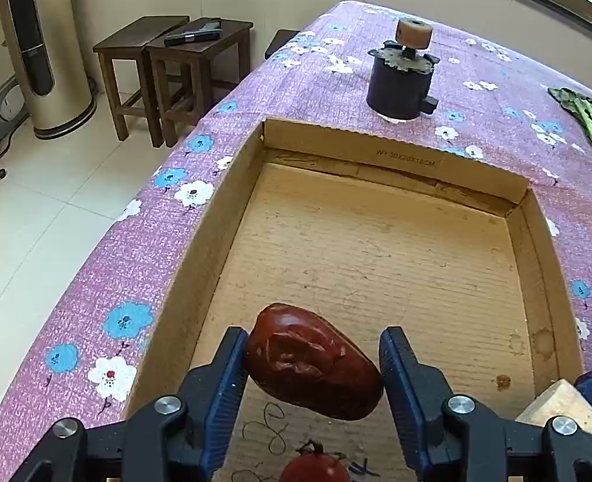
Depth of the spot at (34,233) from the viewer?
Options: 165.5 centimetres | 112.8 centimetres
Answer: 112.8 centimetres
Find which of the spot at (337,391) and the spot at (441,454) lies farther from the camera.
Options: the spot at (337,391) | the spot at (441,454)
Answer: the spot at (337,391)
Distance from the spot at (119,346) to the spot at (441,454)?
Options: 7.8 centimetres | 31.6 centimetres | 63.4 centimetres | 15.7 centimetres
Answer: 15.7 centimetres
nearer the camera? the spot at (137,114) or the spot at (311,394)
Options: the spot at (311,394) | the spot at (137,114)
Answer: the spot at (311,394)
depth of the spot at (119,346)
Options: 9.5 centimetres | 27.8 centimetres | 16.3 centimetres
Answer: 16.3 centimetres
